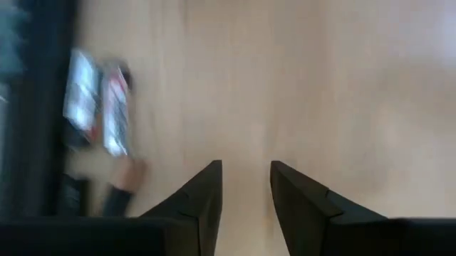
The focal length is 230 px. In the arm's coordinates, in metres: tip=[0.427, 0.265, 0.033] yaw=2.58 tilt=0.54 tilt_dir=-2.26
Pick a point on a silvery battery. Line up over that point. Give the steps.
Silvery battery: at (116, 74)
Spot straight below the gripper: (243, 171)
Error right in the picture ≈ -0.073 m
Error up in the picture ≈ 0.054 m
Picture right, in the arm's axes = (cos(yaw), sin(yaw)) = (cos(2.58), sin(2.58)) = (-0.846, 0.533)
Picture up, in the arm's axes = (-sin(yaw), cos(yaw)) = (-0.533, -0.846)
Move = error right · picture right + error up · picture up = -0.073 · (-0.846, 0.533) + 0.054 · (-0.533, -0.846) = (0.033, -0.085) m
Goal = tip + move = (0.427, 0.265) + (0.033, -0.085) = (0.460, 0.180) m
Distance to move = √(0.033² + (-0.085)²) = 0.091 m
Lined up before the move (within 0.02 m)? 0.091 ≥ 0.02, so no
